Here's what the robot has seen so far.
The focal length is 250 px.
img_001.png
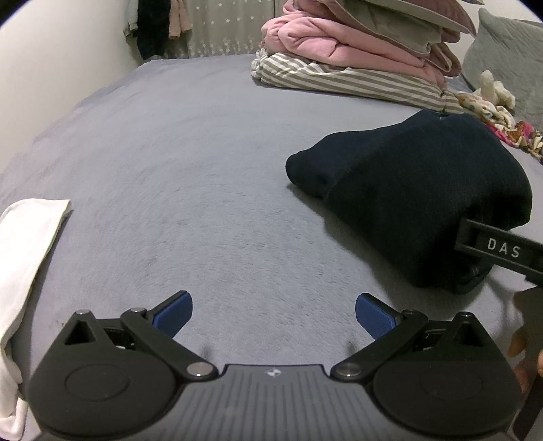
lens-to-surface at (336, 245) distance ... 24.2 centimeters.
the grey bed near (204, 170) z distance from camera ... 33.3 centimeters.
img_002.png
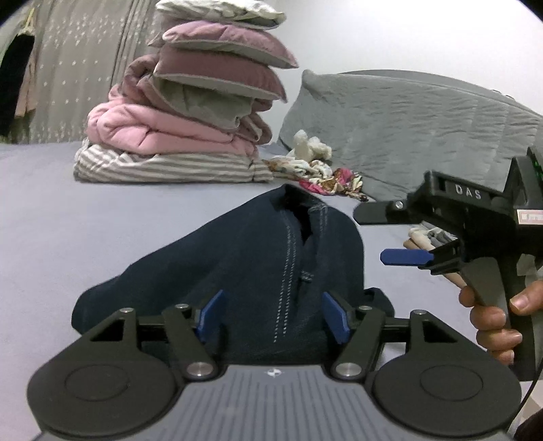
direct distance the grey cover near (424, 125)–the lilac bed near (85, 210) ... 118.8 centimeters.
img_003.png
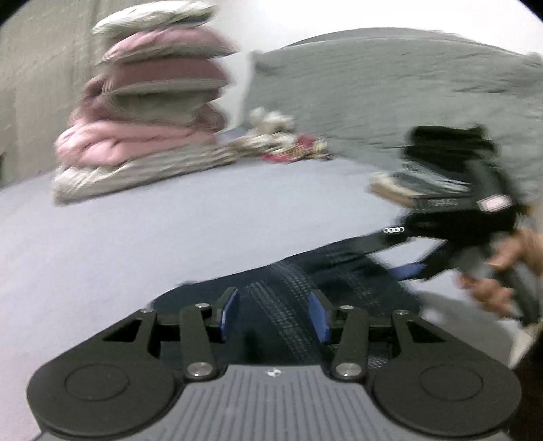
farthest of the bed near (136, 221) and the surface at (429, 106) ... The surface at (429, 106).
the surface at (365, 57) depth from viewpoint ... 87.8 centimeters.
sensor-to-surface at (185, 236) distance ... 44.2 centimeters.
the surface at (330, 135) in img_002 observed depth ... 128.5 centimeters.
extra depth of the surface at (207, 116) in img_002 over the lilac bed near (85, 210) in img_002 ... 29.1 centimeters.
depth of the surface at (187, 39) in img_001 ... 176.8 centimeters.
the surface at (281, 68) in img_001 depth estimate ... 57.9 centimeters.
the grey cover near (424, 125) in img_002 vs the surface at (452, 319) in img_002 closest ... The surface at (452, 319) in img_002.
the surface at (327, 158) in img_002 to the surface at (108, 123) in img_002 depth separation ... 66.2 centimeters.
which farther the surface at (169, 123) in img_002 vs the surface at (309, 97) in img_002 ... The surface at (309, 97) in img_002.
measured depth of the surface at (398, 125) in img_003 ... 82.8 centimeters.
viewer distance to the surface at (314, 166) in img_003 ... 91.8 centimeters.
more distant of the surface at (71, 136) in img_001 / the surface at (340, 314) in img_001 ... The surface at (71, 136) in img_001.
